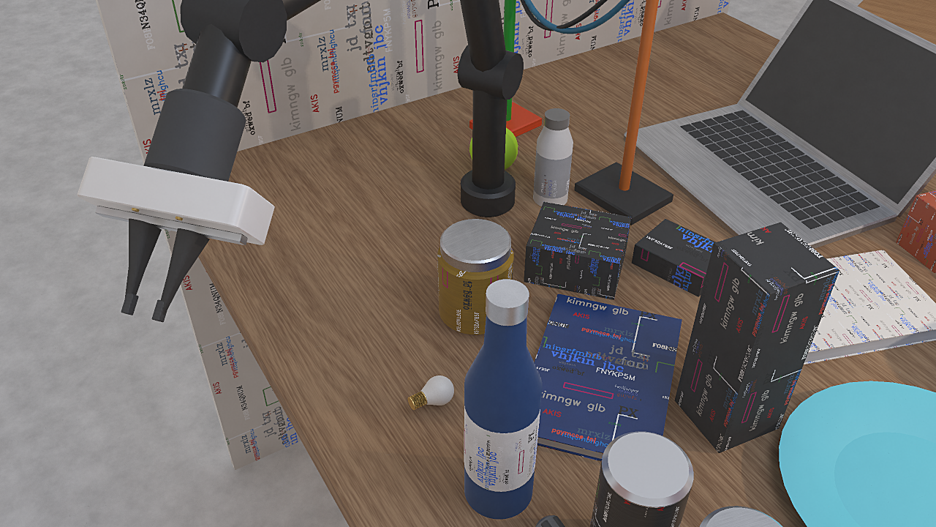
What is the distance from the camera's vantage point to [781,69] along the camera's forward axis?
46.41 inches

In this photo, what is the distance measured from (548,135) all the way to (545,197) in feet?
0.277

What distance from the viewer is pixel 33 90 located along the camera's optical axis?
2602mm

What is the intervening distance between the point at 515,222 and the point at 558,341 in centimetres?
22.0

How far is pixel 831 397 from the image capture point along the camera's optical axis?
0.785m

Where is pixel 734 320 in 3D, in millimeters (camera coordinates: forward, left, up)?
(678, -219, -47)

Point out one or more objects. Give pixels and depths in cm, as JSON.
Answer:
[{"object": "bulb", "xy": [433, 393], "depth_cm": 77.8}, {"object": "laptop", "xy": [813, 132], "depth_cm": 112.3}]

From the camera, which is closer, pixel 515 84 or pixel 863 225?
pixel 515 84

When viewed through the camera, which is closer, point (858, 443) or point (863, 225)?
point (858, 443)

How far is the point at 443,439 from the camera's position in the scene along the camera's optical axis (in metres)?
0.765

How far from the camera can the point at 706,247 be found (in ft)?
3.076

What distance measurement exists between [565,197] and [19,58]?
2448 millimetres

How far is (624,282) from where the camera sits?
3.067ft

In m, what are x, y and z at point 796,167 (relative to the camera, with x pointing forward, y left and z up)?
(1.097, -0.437, 0.128)

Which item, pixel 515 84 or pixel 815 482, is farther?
pixel 515 84

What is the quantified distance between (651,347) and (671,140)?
0.410 meters

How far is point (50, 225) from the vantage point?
6.783 ft

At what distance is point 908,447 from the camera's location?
0.755 m
